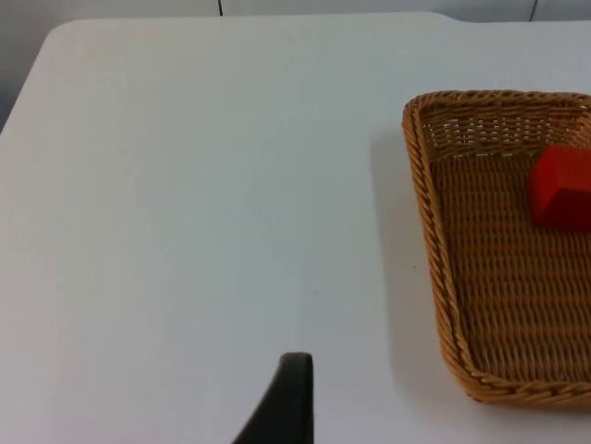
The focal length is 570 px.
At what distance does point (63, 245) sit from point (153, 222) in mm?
77

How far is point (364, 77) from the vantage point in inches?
25.68

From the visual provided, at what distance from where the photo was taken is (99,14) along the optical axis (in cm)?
73.2

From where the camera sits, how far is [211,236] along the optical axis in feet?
1.650

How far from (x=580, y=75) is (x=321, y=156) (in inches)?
12.56

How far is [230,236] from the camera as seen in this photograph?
503mm

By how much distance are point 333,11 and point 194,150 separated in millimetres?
296

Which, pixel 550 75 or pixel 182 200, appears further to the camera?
pixel 550 75

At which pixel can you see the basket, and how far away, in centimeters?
[439, 232], 42.3 centimeters

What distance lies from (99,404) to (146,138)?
0.279m

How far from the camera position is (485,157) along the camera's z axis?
0.547 metres

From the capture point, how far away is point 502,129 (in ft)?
1.765

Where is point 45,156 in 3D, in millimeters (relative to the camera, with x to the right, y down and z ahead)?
(-244, -64, 571)

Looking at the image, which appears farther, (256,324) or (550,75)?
(550,75)

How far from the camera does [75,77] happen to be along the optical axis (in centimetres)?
65.7

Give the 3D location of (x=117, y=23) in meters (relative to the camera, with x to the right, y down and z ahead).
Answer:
(-0.221, -0.246, 0.732)

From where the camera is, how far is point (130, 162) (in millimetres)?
565

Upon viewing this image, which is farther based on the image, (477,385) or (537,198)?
(537,198)
